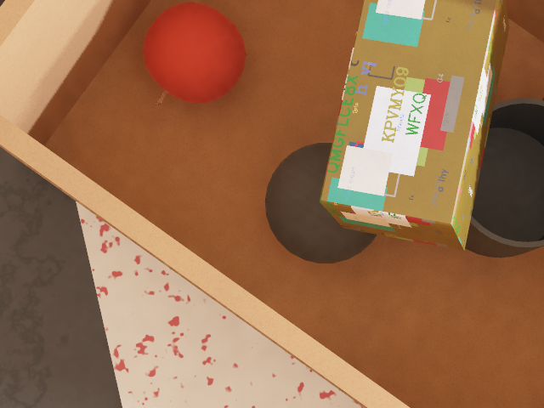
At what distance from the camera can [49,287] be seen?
0.894 meters

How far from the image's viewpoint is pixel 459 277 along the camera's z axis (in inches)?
35.04

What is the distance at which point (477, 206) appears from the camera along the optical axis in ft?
2.920

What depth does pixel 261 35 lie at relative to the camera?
0.904 m

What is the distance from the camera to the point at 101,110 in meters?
0.899

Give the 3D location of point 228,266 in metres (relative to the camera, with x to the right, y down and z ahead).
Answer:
(-0.027, 0.038, 0.890)

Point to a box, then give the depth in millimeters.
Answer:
(416, 118), 729 millimeters

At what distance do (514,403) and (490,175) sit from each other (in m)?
0.139

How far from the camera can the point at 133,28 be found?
0.904 m

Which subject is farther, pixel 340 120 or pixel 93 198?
pixel 340 120

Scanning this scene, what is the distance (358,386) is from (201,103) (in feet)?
0.867

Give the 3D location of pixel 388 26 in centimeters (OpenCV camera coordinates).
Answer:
(5.9, -9.0, 74.1)

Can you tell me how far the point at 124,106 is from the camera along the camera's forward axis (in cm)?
89.9

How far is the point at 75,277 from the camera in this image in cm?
89.5

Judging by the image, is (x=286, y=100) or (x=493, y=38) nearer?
(x=493, y=38)

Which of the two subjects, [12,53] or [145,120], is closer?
[12,53]

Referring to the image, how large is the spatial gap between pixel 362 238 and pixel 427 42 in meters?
0.147

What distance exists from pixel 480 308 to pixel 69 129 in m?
0.276
